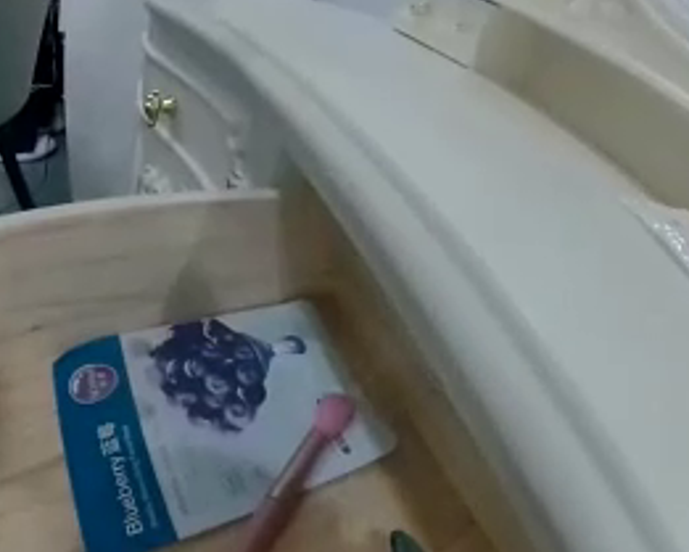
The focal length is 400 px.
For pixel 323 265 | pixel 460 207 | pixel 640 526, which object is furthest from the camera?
pixel 323 265

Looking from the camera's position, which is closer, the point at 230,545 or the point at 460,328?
the point at 460,328

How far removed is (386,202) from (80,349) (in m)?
0.178

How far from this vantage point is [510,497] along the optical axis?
6.4 cm

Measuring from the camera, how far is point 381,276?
0.353 feet

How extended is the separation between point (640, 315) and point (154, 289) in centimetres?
20.8

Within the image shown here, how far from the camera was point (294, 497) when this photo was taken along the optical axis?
0.524ft

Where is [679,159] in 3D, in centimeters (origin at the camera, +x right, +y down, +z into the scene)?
(29.1, -12.8, 29.6)

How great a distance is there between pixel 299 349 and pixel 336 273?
5.8cm

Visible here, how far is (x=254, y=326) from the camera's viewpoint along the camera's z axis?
9.15 inches

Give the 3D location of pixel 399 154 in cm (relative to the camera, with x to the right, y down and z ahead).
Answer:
(1.6, -3.7, 12.3)

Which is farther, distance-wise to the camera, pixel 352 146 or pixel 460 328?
pixel 352 146

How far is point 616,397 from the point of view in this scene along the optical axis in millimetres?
62

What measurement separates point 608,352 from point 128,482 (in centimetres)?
18.2

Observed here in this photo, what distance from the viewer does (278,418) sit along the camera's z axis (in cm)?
18.9

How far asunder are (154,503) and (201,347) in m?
0.086

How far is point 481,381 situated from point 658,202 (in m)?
0.413

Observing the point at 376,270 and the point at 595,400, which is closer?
the point at 595,400

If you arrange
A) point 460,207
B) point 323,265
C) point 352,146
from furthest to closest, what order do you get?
point 323,265, point 352,146, point 460,207

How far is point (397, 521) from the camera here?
16.1cm

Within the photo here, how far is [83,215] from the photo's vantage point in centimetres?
16.3

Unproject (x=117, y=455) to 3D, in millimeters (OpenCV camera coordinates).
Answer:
(-103, 71, 156)

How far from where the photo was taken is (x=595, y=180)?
23.8 cm
